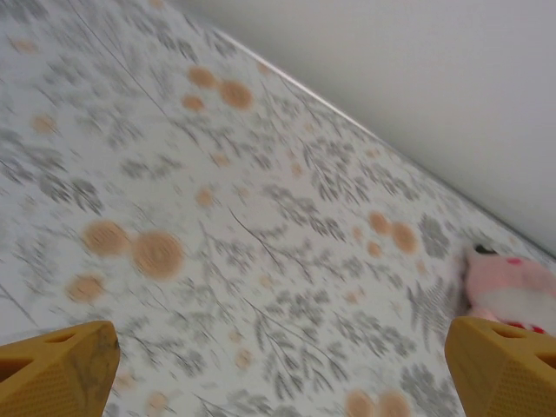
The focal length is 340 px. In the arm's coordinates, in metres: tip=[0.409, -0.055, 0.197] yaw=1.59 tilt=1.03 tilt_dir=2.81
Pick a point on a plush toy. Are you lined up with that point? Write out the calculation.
Plush toy: pixel (510, 290)
Going straight down, the gripper lands at: (152, 371)
Error right in the picture ≈ 0.368 m
Error up in the picture ≈ 0.083 m
Picture right, in the arm's axes = (cos(yaw), sin(yaw)) = (cos(1.59), sin(1.59)) = (-0.019, 1.000)
Picture up, in the arm's axes = (-sin(yaw), cos(yaw)) = (-1.000, -0.019)
Move = error right · picture right + error up · picture up = 0.368 · (-0.019, 1.000) + 0.083 · (-1.000, -0.019) = (-0.090, 0.366) m
Goal = tip + move = (0.409, -0.055) + (-0.090, 0.366) = (0.319, 0.311) m
Length of the move = √((-0.090)² + 0.366²) = 0.377 m
Lined up (within 0.02 m)? 0.377 ≥ 0.02, so no
